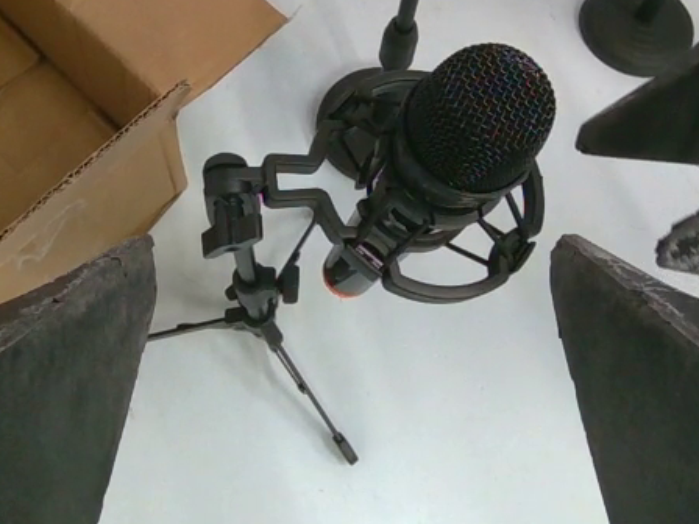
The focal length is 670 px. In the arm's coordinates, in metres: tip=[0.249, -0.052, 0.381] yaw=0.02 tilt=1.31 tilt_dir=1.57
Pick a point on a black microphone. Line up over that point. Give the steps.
Black microphone: pixel (476, 117)
Going straight down, the gripper lands at: (329, 412)
Error right in the image ≈ 0.041 m
Error up in the image ≈ 0.058 m
Image right, in the arm's axes = (cos(yaw), sin(yaw)) = (cos(0.02), sin(0.02)) = (1.000, 0.020)
Image up, in the arm's axes = (-sin(yaw), cos(yaw)) = (-0.020, 1.000)
Move = error right × image right + error up × image up = 0.041 × (1.000, 0.020) + 0.058 × (-0.020, 1.000) = (0.040, 0.059) m
New position = tip + move = (0.249, -0.052) + (0.040, 0.059) = (0.289, 0.007) m
Distance to move = √(0.040² + 0.059²) = 0.071 m
Already lined up (within 0.02 m)? 0.071 ≥ 0.02, so no
